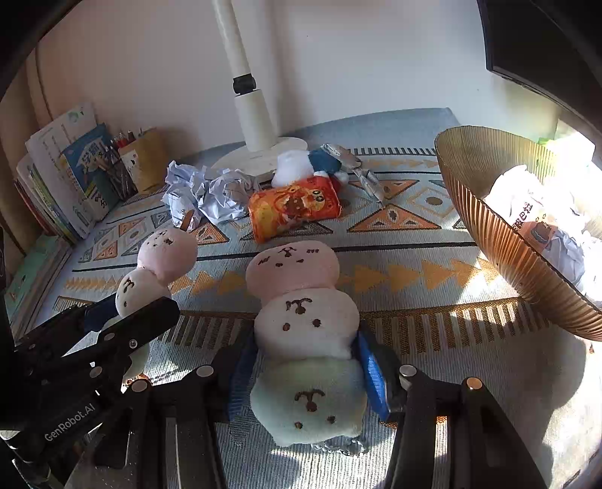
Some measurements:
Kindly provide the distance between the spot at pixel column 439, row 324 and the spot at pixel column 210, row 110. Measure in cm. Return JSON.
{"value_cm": 47.6}
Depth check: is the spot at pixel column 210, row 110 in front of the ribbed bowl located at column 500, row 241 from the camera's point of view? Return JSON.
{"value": false}
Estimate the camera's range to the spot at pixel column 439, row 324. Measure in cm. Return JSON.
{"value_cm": 12.5}
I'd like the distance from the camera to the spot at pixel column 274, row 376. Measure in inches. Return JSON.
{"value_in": 3.5}
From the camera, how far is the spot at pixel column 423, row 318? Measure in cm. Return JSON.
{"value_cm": 13.1}
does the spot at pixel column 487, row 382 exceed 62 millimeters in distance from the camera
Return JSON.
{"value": true}
